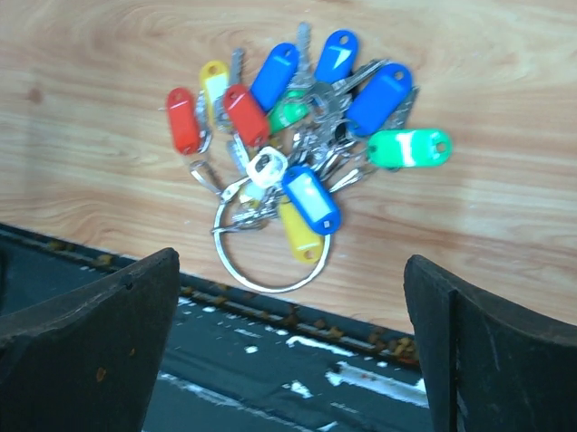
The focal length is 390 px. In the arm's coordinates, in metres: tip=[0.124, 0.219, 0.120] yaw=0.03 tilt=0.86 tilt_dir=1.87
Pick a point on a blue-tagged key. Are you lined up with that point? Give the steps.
Blue-tagged key: at (279, 67)
Going straight down, the gripper lands at: (348, 231)
Offset right in the image ≈ -0.043 m
Offset up in the image ≈ 0.105 m
Image right, in the arm's axes = (cos(yaw), sin(yaw)) = (cos(0.03), sin(0.03)) = (1.000, 0.030)
Image up, in the arm's axes = (-sin(yaw), cos(yaw)) = (-0.030, 1.000)
Move = offset right × image right + offset up × image up = -0.043 × (1.000, 0.030) + 0.105 × (-0.030, 1.000) = (-0.046, 0.104) m
Target = tip + move = (0.124, 0.219) + (-0.046, 0.104) = (0.078, 0.323) m
Distance to move = √((-0.046)² + 0.104²) = 0.114 m
Lined up (within 0.02 m)? 0.114 ≥ 0.02, so no
